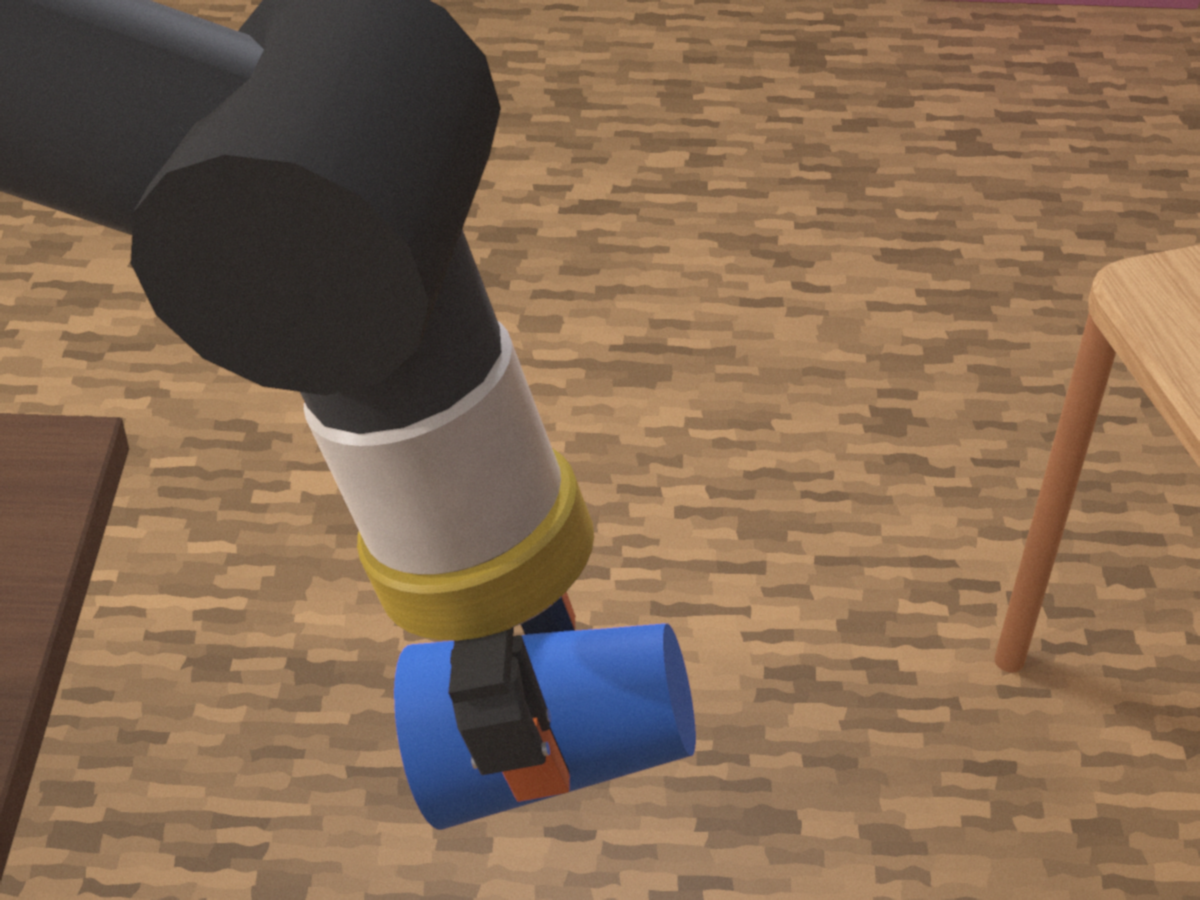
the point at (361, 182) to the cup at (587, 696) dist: 237 millimetres
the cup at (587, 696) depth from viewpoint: 657 millimetres
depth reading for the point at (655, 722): 655 millimetres
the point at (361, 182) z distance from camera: 491 millimetres
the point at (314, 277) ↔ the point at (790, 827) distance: 1167 millimetres
